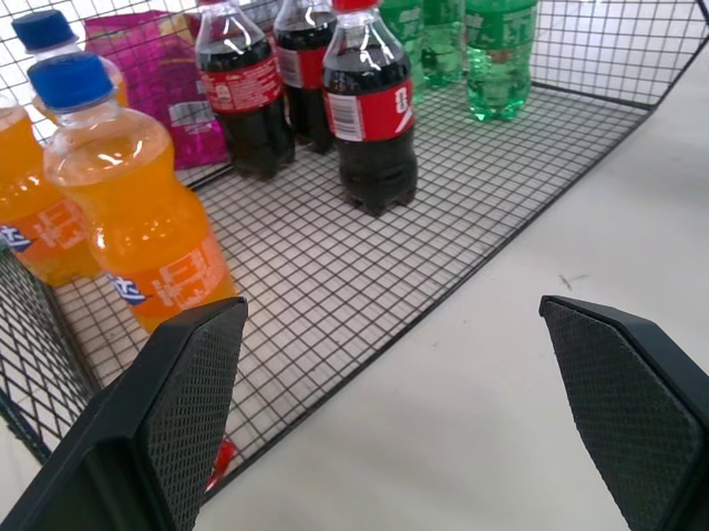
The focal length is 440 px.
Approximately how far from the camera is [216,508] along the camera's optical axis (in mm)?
191

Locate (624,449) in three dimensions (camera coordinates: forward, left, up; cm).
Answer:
(7.3, -4.6, -3.1)

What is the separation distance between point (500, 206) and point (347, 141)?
0.401 ft

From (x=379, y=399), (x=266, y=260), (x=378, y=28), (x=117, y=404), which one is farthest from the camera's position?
(x=266, y=260)

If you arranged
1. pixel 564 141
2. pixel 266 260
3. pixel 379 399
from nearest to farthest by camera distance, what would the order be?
pixel 379 399
pixel 266 260
pixel 564 141

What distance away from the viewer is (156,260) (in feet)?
0.711

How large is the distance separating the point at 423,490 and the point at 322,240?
7.24 inches

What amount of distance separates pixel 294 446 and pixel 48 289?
0.743ft

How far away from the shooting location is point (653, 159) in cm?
33.8

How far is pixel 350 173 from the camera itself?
0.309 metres

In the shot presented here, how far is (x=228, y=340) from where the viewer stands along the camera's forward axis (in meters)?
0.091

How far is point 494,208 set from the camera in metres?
0.318

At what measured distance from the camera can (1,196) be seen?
10.13 inches

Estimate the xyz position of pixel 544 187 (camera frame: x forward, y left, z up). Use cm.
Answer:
(32.9, -14.5, 6.2)

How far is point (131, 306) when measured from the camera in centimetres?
23.7

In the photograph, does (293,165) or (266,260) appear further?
(293,165)

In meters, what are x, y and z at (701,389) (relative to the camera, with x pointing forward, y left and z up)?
(0.062, -0.050, -0.018)

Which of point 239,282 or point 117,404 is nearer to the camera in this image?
point 117,404

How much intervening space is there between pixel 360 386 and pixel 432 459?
5.2cm

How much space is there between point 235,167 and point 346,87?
15.1cm

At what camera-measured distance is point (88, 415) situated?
0.199 feet

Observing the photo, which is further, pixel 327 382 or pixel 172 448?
pixel 327 382

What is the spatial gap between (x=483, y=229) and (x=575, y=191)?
0.271ft
